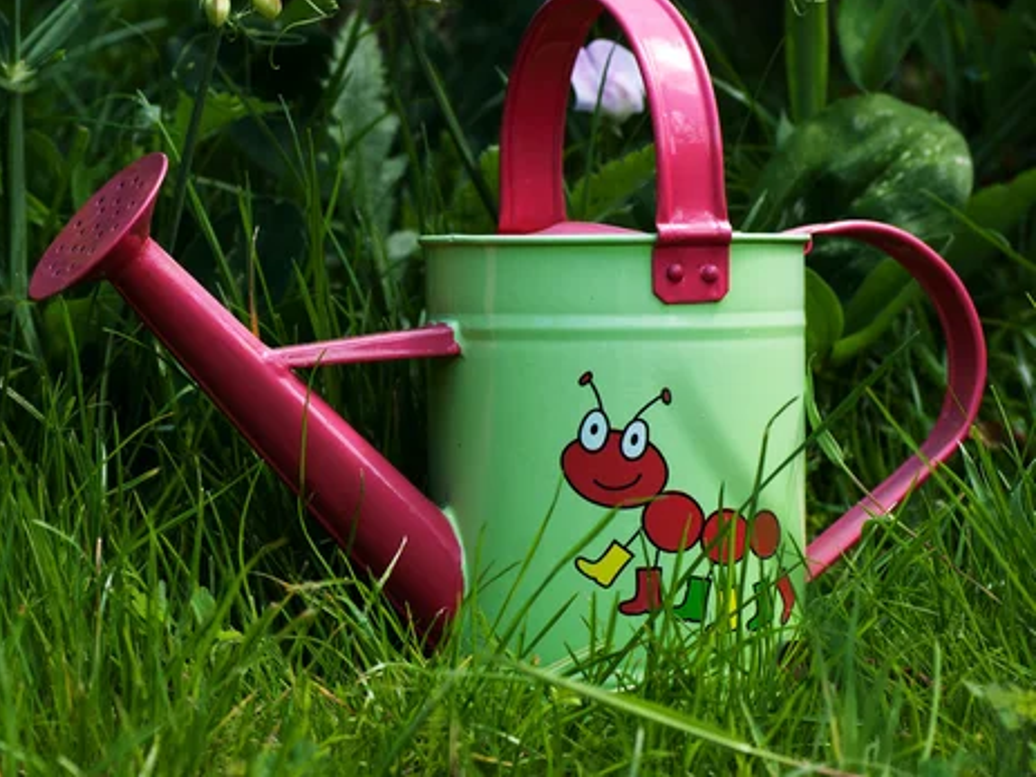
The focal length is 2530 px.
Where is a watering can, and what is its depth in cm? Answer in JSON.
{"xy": [567, 377], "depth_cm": 76.3}
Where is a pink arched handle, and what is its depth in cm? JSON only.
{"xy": [954, 395], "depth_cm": 82.3}
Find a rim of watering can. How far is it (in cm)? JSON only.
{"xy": [607, 238], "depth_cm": 75.3}
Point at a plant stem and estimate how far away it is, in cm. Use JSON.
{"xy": [432, 77], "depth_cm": 86.4}
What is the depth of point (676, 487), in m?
0.766
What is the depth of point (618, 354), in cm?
76.0
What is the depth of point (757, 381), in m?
0.776
